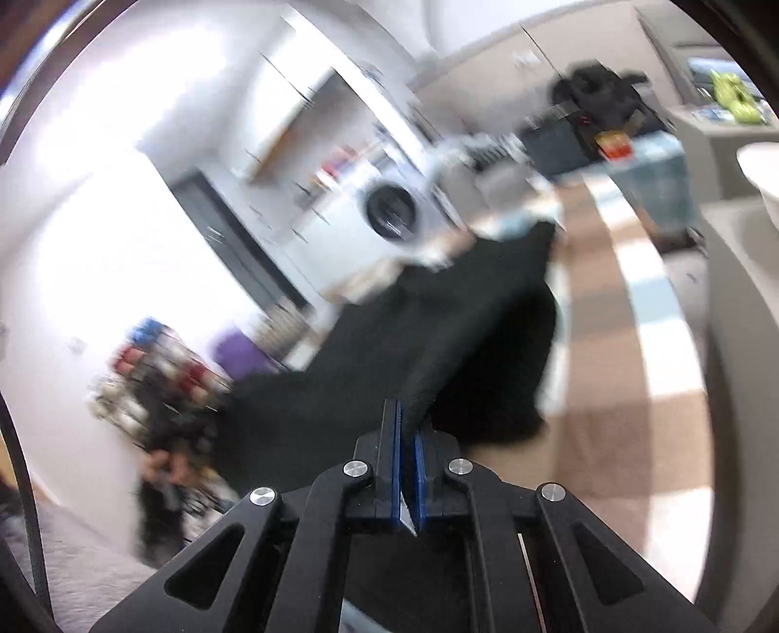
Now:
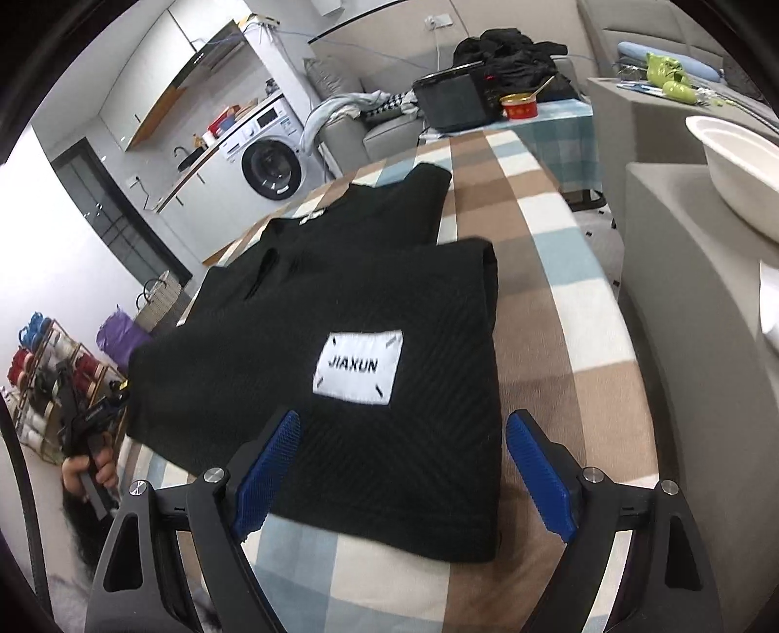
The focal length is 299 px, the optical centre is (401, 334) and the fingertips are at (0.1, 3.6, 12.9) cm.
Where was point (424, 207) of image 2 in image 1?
[538, 258]
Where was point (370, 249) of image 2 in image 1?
[492, 295]
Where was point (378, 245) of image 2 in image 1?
[499, 292]
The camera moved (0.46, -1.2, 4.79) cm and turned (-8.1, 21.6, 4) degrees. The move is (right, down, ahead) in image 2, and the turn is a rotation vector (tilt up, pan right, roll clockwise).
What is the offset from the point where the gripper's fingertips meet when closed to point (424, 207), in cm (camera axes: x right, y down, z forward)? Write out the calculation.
Same point in image 1: (538, 258)
Lens distortion: too large to triangulate
Depth by eye ≈ 30.5 cm
Right of the camera ≈ 2.5 cm
Down from the camera ≈ -13.8 cm
From the fingertips = (right, down, depth) − fingertips = (2.5, -13.8, 30.5) − (0.1, 3.6, 12.9) = (2.4, -17.4, 17.6) cm
Between the fingers? no
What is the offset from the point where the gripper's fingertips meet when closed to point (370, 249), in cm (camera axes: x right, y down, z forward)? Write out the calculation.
Same point in image 1: (492, 295)
Lens distortion: small
Corrected for the turn = (492, 295) rotated by (8.1, -21.6, -4) degrees = (373, 251)
Parallax in x = 373 − 370 = 3 px, too small to triangulate
Depth by eye ≈ 30.0 cm
Right of the camera ≈ -3.2 cm
Down from the camera ≈ -8.8 cm
From the fingertips = (right, down, depth) − fingertips = (-3.2, -8.8, 30.0) − (0.1, 3.6, 12.9) = (-3.3, -12.4, 17.1) cm
Between the fingers? no
